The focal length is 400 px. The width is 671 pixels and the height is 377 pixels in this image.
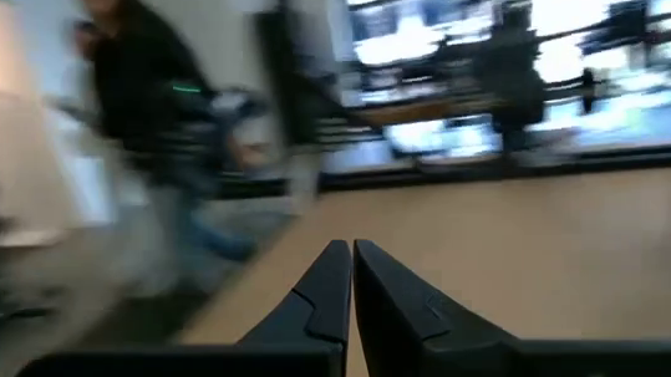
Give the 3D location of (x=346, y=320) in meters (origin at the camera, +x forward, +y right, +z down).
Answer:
(0.065, 0.002, 0.021)

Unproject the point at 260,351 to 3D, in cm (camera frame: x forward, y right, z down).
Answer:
(3.4, -0.6, 1.4)

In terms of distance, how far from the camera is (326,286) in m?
0.076

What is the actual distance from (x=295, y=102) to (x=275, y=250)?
0.345 meters

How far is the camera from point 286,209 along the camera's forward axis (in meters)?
0.827

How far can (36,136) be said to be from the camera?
2745 mm

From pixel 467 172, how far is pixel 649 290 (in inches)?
16.92

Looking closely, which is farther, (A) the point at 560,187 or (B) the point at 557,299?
(A) the point at 560,187

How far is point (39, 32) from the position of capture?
2714 millimetres

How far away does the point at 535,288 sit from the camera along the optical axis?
1.399 feet

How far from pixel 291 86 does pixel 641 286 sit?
0.660 metres

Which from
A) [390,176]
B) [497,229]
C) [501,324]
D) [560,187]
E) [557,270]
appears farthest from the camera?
[390,176]

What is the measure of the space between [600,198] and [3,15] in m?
3.445

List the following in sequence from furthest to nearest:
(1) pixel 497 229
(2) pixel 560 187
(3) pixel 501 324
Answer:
(2) pixel 560 187, (1) pixel 497 229, (3) pixel 501 324

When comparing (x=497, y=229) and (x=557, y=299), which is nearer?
(x=557, y=299)

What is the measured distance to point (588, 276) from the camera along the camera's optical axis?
43.1 centimetres

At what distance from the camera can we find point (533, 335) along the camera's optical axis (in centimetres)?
36.2

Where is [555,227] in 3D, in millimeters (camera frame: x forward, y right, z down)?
(551, 296, 52)

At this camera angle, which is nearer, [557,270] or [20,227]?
[557,270]

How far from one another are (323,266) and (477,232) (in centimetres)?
53.6

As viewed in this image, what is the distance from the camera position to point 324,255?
9.2cm

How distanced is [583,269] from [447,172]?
0.386 metres

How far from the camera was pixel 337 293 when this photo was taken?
73 millimetres
